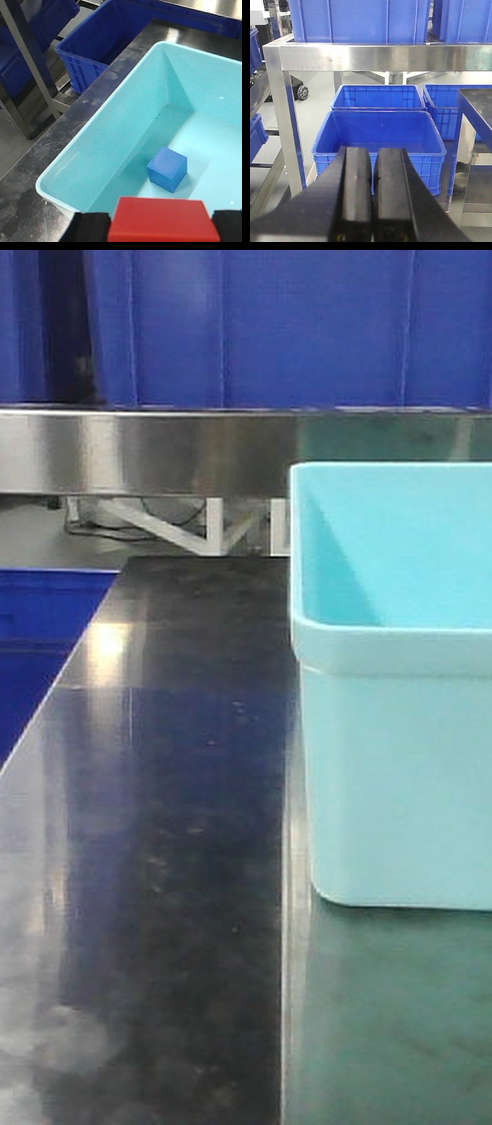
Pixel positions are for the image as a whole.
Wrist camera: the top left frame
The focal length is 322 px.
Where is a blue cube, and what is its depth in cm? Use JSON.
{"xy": [168, 168], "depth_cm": 36.3}
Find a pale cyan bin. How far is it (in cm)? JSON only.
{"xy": [125, 133], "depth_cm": 39.7}
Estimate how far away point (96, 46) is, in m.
1.131
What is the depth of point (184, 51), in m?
0.391
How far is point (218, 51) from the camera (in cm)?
54.5
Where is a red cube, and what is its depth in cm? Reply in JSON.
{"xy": [164, 238], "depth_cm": 9.5}
